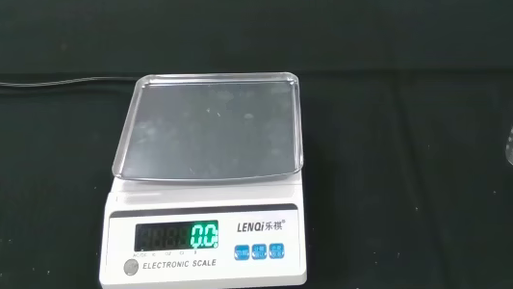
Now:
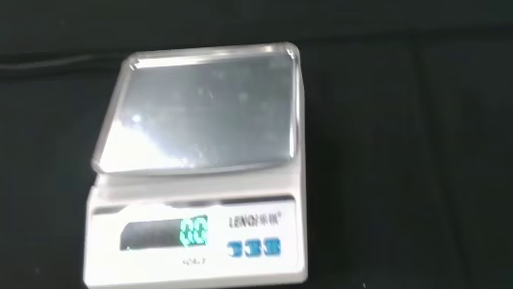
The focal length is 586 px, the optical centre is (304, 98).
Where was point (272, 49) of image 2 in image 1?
[272, 76]
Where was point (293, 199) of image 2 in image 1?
[296, 208]
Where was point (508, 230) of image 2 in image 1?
[483, 243]
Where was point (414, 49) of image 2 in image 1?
[395, 86]
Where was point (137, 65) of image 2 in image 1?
[148, 84]
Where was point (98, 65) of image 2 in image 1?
[101, 86]
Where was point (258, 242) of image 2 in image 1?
[264, 246]
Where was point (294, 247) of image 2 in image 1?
[296, 251]
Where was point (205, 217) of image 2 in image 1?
[215, 222]
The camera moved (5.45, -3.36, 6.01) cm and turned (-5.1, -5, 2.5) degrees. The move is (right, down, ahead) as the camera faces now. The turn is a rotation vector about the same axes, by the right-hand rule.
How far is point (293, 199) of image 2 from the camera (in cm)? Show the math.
In image 1: (296, 208)
Lens distortion: small
Without the rotation = (296, 208) rotated by (5.1, 5, -2.5) degrees = (351, 154)
Shift in x = 351 - 293 = 58 px
Pixels from centre = 351 - 304 = 47 px
Depth = (focal length × move right - pixels from centre × move ahead) / shift = (586 × 5.45 - 47 × 6.01) / 58 = (3193.7 - 282.47) / 58 = 2911.23 / 58 = 50.2 cm
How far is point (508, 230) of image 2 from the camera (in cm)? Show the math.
In image 1: (483, 243)
Lens distortion: small
Without the rotation = (483, 243) rotated by (5.1, 5, -2.5) degrees = (542, 183)
Shift in y = 183 - 230 = -47 px
Pixels from centre = 183 - 98 = 85 px
Depth = (focal length × move down - pixels from centre × move ahead) / shift = (586 × (-3.36) - 85 × 6.01) / (-47) = (-1968.96 - 510.85) / (-47) = -2479.81 / (-47) = 52.8 cm
